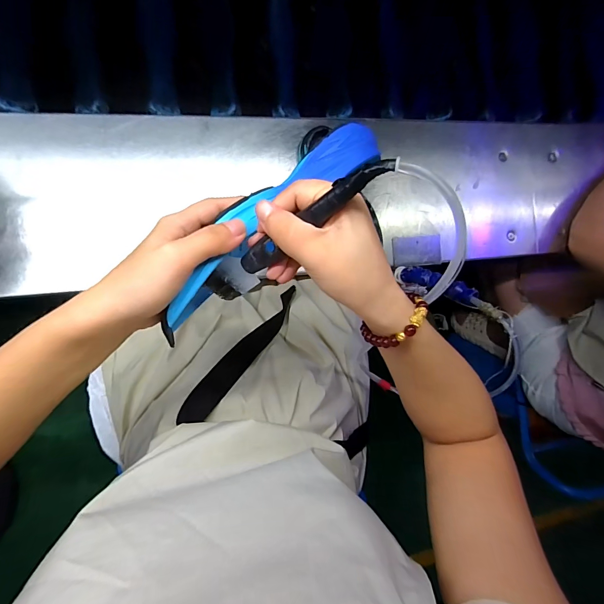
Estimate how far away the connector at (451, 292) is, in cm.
49.2
